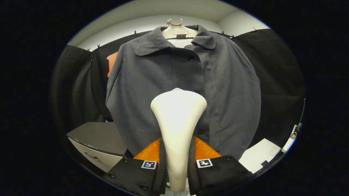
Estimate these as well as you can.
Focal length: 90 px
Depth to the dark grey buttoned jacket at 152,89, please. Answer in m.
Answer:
Looks like 0.186 m.
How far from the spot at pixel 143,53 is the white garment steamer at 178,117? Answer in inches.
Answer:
roughly 7.7 in
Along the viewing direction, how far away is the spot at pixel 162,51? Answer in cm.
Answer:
I'd say 18.5 cm.
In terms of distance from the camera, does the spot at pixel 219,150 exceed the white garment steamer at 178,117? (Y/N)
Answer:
Y
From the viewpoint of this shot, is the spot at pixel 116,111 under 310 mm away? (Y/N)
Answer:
Y
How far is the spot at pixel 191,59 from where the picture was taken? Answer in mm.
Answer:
About 181 mm.
